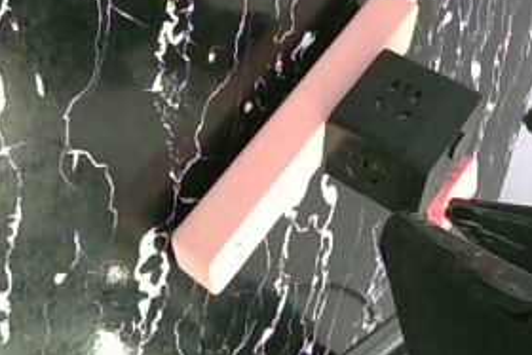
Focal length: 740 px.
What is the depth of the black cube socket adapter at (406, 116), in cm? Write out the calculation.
Real span ≈ 7.6 cm
Opposite edges: (362, 194), (432, 73)
Span in the image = sqrt((432 - 362)^2 + (194 - 73)^2) = 140 px
Depth = focal length * real span / span in the image = 740 * 7.6 / 140 = 40.2 cm
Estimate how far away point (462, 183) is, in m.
0.673
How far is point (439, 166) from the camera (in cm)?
36.7
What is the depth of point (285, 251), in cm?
48.8
